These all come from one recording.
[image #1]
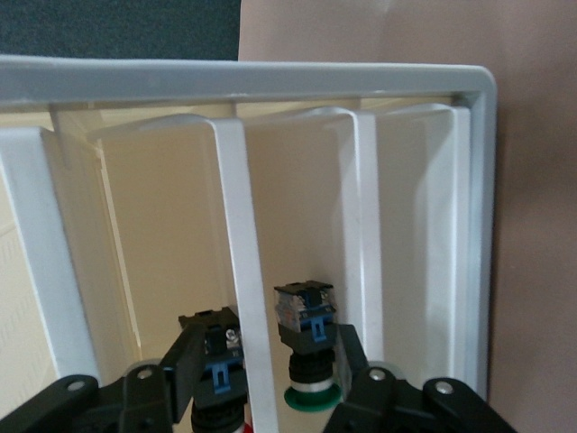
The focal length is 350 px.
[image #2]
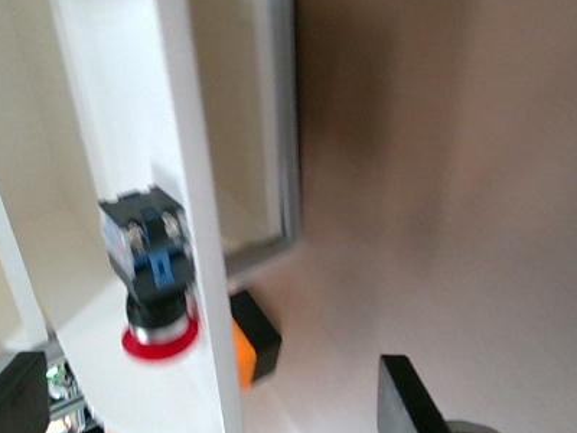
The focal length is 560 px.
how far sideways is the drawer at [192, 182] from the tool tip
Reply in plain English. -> The left-right offset of the drawer at [192, 182] with respect to the end effector is 1.1 cm to the left.
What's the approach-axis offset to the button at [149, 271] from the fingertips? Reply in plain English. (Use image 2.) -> The forward distance from the fingertips along the approach axis to the button at [149, 271] is 9.3 cm.
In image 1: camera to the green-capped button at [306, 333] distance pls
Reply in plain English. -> The distance between the lens and the green-capped button at [306, 333] is 21.9 cm.
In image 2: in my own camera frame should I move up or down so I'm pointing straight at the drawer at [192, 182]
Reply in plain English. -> For pointing at the drawer at [192, 182], the required shift in the wrist image is up.
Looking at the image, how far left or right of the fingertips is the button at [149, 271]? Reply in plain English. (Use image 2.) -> For the fingers to line up with the button at [149, 271], the hand should shift 3.5 cm to the left.
